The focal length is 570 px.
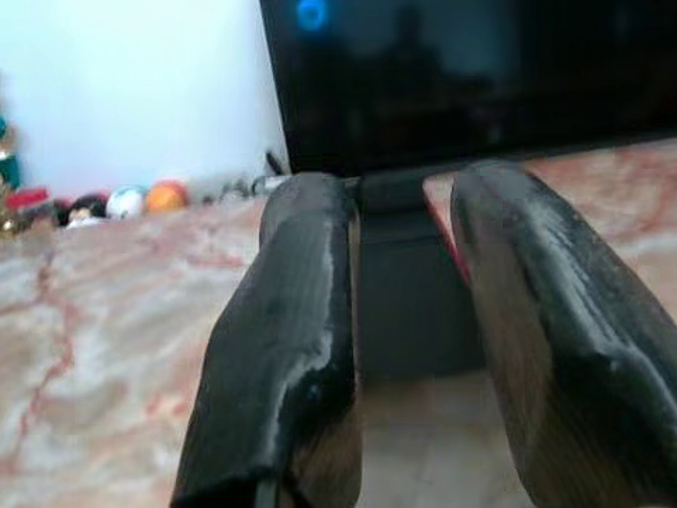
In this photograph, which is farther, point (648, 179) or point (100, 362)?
point (648, 179)

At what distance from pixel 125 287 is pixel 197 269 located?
0.267ft

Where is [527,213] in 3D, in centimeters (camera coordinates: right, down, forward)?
(2.5, -0.6, 7.5)

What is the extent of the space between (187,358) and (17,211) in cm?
114.5

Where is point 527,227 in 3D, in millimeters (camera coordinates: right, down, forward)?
(24, -4, 73)

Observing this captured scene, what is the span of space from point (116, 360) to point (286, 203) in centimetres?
44.8

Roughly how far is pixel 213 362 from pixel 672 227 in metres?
0.636

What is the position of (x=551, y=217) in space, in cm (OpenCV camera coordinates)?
(2.8, -0.5, 7.4)

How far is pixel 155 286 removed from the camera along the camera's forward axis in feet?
2.078

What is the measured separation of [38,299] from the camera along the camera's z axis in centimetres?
65.9

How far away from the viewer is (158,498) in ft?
1.072

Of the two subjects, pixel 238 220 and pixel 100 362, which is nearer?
pixel 100 362

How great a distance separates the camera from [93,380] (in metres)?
0.463

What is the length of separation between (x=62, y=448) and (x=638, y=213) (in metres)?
0.612

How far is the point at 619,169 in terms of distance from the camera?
817 millimetres

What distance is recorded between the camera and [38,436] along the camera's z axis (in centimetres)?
40.2

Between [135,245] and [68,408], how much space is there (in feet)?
1.311

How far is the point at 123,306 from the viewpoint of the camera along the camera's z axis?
0.598m

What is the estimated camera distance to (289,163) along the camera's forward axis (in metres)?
1.343

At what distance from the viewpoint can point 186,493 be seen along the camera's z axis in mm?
64
